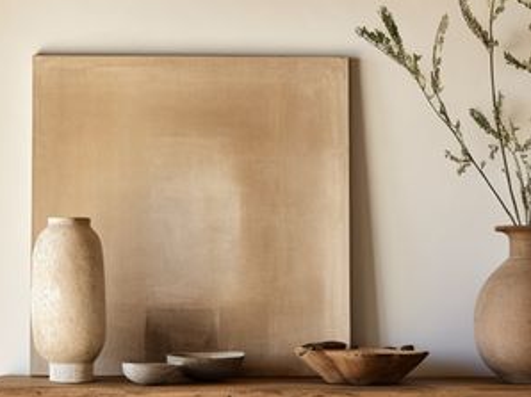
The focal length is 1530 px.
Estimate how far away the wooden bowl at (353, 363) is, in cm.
453.9
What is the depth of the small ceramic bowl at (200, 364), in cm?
460.5
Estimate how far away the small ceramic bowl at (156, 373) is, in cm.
458.6
